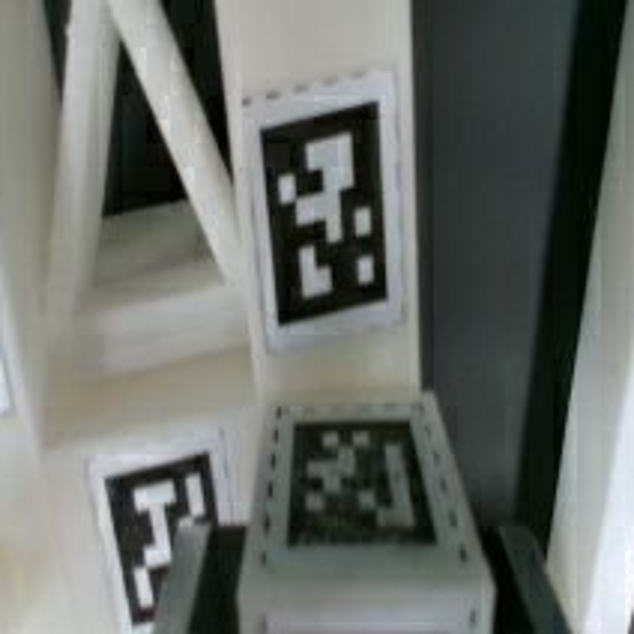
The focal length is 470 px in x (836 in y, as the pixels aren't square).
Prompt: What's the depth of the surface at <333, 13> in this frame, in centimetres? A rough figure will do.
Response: 8

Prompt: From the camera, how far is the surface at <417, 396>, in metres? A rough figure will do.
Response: 0.10

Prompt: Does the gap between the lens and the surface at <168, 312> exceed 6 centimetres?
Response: Yes.

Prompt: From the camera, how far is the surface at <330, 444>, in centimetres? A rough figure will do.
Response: 8

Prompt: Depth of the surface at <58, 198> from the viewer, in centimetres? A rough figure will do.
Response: 9

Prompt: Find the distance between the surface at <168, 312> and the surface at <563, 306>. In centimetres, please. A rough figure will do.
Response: 17

